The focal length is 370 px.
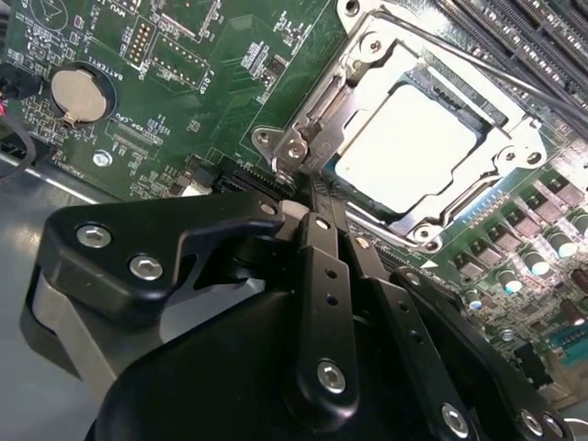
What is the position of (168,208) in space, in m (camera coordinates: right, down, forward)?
(-0.030, -0.003, 0.089)

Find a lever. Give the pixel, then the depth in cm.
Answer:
(512, 80), 12.8 cm

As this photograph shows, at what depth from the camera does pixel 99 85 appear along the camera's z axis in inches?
5.21

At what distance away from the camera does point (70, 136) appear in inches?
5.90

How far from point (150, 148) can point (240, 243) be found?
0.242ft

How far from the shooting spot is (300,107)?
0.14m

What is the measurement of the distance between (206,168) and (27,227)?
0.257 feet

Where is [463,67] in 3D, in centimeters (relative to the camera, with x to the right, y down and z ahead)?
(6.0, -5.3, 12.6)

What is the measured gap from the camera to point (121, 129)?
0.482 ft

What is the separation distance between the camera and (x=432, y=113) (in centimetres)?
13.0

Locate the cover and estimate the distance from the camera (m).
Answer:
[367,77], 0.125 m

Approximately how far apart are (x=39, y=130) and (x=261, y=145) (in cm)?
9.2

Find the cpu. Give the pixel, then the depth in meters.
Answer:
[406, 148], 0.138 meters

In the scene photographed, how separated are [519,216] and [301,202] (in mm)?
96

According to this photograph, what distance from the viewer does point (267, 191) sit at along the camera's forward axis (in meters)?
0.16

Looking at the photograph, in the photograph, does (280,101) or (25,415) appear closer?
(280,101)

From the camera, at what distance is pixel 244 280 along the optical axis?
10.9 centimetres

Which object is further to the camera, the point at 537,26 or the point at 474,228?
the point at 474,228

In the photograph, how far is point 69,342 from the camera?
6.9 centimetres

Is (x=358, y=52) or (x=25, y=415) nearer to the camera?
(x=358, y=52)
